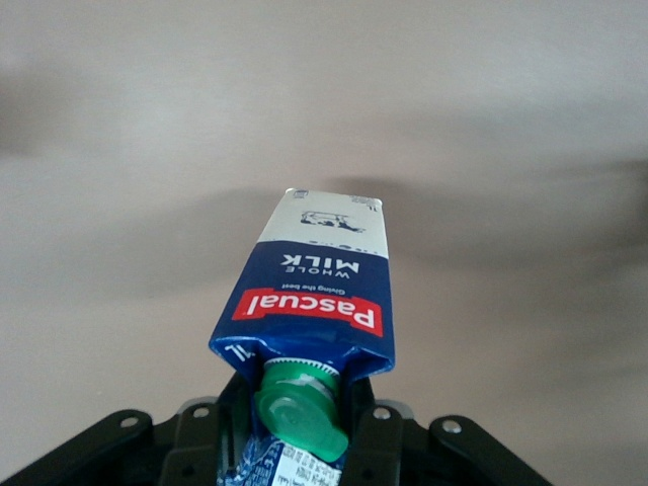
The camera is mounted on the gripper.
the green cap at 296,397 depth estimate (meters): 0.128
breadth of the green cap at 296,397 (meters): 0.027
